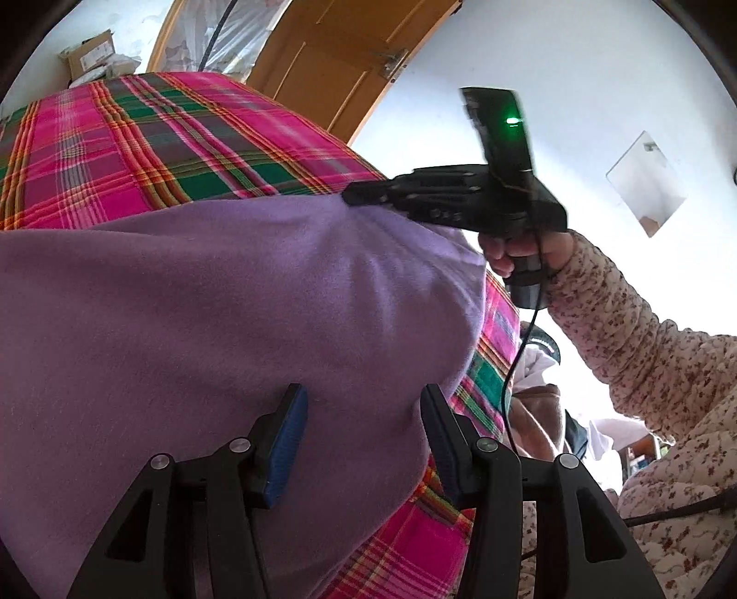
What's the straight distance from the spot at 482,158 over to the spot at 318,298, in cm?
140.3

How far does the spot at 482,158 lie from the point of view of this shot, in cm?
116.5

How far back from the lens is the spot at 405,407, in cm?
14.5

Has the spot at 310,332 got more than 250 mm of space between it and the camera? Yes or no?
no

